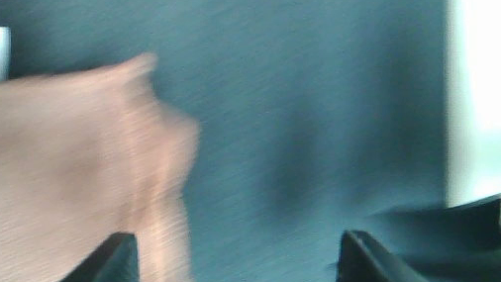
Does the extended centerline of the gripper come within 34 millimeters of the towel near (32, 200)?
no

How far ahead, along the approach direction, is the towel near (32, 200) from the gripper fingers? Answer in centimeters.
6.2 centimeters

